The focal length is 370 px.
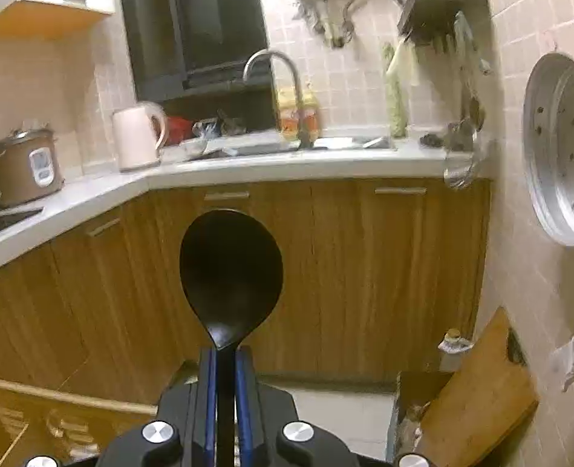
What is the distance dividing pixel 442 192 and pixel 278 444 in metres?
1.00

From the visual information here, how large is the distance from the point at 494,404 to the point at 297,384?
2.584 feet

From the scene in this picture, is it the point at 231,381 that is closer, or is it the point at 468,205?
the point at 231,381

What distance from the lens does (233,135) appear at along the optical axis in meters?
1.65

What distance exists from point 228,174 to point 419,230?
570 mm

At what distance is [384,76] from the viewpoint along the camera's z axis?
140.5 centimetres

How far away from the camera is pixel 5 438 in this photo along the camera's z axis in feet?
0.45

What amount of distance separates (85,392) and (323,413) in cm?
77.1

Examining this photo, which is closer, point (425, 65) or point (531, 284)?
point (531, 284)

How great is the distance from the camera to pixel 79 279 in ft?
2.74

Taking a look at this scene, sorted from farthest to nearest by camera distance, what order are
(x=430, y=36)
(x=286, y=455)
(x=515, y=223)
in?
(x=430, y=36) → (x=515, y=223) → (x=286, y=455)

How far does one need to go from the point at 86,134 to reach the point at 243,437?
1729 mm

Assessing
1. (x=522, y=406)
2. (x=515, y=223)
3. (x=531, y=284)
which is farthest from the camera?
(x=515, y=223)

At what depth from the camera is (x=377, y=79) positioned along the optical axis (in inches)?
55.72

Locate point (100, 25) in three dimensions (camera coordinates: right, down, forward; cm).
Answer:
(-79.8, -98.3, 135.8)

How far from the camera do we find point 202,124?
5.409 feet

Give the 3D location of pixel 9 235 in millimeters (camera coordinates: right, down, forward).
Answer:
(-566, -9, 615)

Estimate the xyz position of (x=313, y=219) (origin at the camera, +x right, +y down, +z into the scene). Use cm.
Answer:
(7.5, -4.0, 107.4)

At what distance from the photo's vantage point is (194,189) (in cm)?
111.6

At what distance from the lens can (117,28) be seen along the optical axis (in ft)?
4.82

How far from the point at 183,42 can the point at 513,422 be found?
1.86 meters

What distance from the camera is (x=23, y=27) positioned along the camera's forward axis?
100.6 centimetres

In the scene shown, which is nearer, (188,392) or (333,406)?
(188,392)
